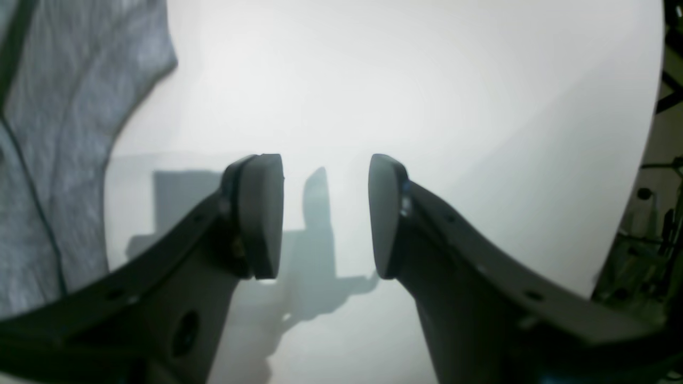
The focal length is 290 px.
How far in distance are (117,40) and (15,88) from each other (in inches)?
1.60

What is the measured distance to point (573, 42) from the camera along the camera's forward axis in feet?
0.707

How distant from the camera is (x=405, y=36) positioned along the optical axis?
0.167 metres

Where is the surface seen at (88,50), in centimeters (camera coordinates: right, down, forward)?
(-9.9, -5.5, 11.3)

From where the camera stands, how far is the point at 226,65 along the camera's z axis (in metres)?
0.137

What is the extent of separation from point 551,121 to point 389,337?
209 mm

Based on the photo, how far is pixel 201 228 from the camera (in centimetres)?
7.3

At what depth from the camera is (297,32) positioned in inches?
5.71

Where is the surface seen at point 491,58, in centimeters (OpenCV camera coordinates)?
(9.8, -8.8, 19.2)

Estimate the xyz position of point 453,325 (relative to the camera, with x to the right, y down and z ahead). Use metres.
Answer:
(0.025, 0.030, 0.066)

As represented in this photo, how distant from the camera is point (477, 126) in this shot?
202 millimetres

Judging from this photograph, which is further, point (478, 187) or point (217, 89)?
point (478, 187)

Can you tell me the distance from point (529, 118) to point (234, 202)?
22.7 cm

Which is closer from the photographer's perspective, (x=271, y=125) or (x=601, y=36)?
(x=271, y=125)

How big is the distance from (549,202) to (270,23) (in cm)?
25.3

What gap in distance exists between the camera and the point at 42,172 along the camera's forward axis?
117 millimetres

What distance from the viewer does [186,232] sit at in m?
0.072

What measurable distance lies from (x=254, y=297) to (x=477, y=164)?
0.174 m

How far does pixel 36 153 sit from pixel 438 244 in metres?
0.154

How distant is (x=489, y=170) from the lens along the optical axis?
0.216 metres

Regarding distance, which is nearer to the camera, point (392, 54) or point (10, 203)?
point (10, 203)
